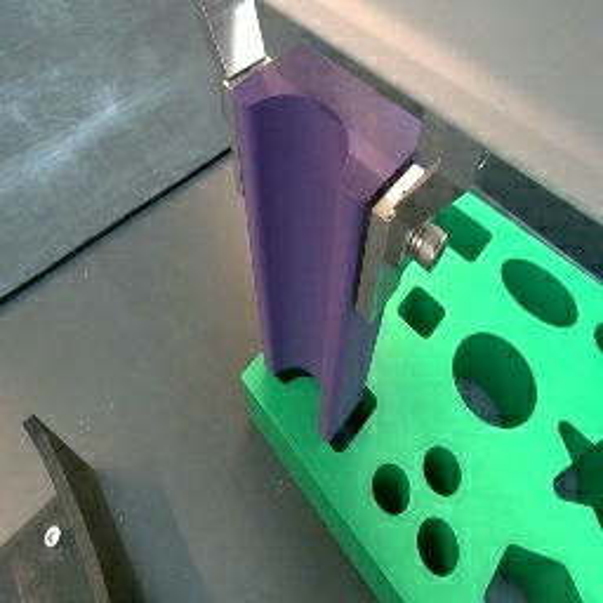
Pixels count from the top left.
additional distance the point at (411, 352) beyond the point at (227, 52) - 12.3 cm
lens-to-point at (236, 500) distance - 25.8 cm
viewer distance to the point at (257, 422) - 27.2 cm
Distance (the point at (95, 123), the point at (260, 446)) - 29.6 cm
